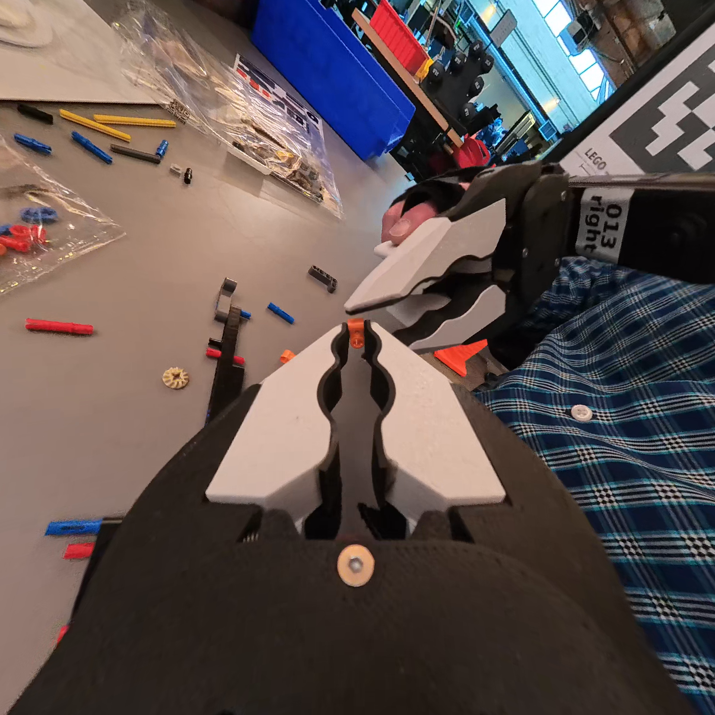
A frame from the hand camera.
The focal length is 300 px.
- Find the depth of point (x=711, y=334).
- around 190 millimetres
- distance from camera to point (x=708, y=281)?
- around 136 millimetres
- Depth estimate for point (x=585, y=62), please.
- around 4854 millimetres
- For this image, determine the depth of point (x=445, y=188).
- around 163 millimetres
